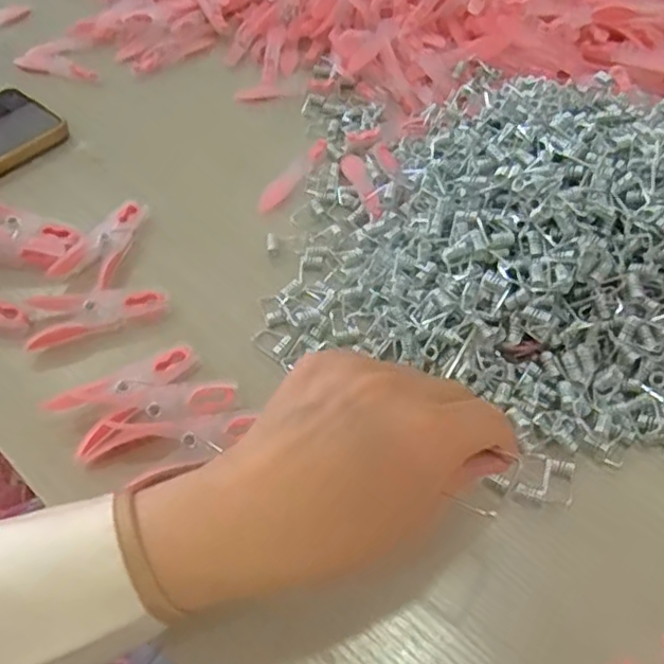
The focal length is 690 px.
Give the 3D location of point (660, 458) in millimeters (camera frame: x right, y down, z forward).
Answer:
(164, 63, 345)

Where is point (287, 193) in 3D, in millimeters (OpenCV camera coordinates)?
(-30, -93, 464)

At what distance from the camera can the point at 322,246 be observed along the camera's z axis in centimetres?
43.4

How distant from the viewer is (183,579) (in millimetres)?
243

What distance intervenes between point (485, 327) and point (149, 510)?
0.20 m

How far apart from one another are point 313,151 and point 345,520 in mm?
306

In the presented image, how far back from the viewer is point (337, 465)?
0.24 m

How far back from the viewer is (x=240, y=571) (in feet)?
0.81

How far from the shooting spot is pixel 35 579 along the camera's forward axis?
0.24 metres

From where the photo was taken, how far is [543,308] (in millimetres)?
357

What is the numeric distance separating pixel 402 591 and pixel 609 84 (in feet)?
1.17

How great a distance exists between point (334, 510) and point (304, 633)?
86 millimetres

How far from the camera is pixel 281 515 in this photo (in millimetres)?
245

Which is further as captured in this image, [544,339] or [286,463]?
[544,339]

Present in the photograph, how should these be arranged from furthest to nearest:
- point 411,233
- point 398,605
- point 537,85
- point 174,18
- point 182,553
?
point 174,18 > point 537,85 > point 411,233 > point 398,605 > point 182,553

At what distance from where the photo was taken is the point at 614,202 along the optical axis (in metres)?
0.37

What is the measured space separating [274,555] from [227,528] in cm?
2.0

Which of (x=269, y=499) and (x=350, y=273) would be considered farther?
(x=350, y=273)

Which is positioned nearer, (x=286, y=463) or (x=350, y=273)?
(x=286, y=463)

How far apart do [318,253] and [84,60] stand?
29.0 cm

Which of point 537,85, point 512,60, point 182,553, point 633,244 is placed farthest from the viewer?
point 512,60

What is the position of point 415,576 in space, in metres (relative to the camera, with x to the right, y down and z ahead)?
(0.038, 0.110, 0.312)

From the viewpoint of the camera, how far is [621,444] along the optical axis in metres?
0.35
